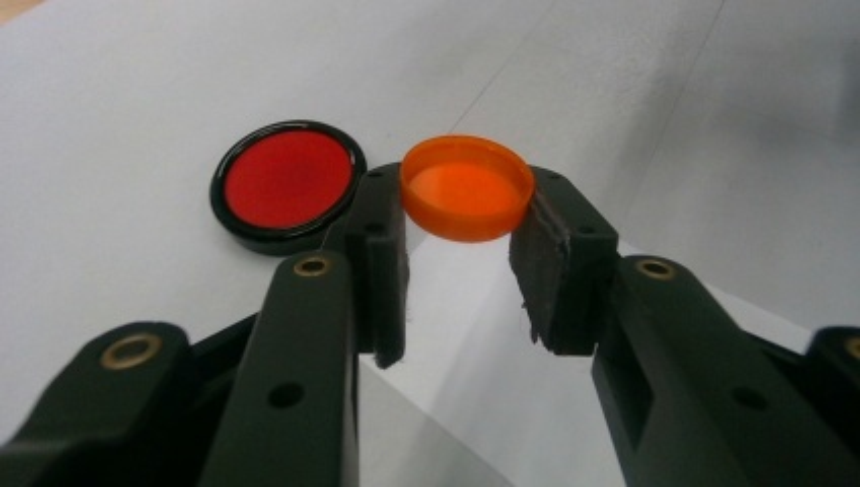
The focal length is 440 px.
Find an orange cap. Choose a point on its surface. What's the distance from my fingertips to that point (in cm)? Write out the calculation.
Where the fingertips would meet: pixel (449, 224), depth ≈ 10.8 cm
Orange cap: pixel (467, 187), depth ≈ 8.6 cm
Forward = object depth - fingertip depth = 8.6 - 10.8 = -2.2 cm
Right of the fingertips ≈ 0.3 cm
Down from the fingertips ≈ -0.6 cm
Distance = √(forward² + right² + down²) = √((-2.2)² + 0.3² + (-0.6)²) = 2.3 cm
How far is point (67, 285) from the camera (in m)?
0.18
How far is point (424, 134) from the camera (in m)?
0.22
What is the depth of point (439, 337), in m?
0.17
